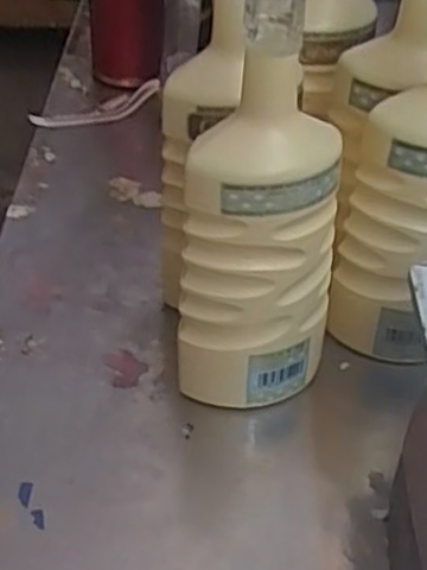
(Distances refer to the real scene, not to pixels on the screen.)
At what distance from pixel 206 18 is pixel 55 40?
1201mm

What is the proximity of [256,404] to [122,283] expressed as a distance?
16.9 cm

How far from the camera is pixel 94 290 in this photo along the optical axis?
62.9 cm

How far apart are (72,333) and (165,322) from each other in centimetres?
7.0

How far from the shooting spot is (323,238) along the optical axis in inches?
19.09

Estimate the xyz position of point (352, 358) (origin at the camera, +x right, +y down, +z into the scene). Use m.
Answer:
(0.104, 0.055, 0.585)

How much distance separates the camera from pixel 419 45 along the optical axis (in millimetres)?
532

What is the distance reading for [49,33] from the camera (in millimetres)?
1860

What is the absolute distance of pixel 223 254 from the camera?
0.464 metres

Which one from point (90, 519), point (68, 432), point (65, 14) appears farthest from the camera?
point (65, 14)

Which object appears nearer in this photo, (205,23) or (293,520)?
(293,520)

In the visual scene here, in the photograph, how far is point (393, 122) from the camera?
1.658ft

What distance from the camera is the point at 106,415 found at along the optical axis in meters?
0.521

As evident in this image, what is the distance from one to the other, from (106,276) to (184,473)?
21.1 cm

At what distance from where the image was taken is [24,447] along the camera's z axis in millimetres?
491

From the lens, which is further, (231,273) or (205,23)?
(205,23)

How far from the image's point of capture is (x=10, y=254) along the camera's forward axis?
654mm

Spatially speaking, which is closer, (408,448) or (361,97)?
(408,448)

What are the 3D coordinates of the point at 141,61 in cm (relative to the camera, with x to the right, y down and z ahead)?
(-7.1, -21.7, 84.0)

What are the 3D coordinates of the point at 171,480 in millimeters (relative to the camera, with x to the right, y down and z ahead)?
(-27, 121, 480)

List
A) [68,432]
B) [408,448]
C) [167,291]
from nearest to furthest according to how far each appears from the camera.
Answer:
[408,448] → [68,432] → [167,291]

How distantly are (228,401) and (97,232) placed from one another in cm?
22.8

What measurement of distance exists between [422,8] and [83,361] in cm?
31.6
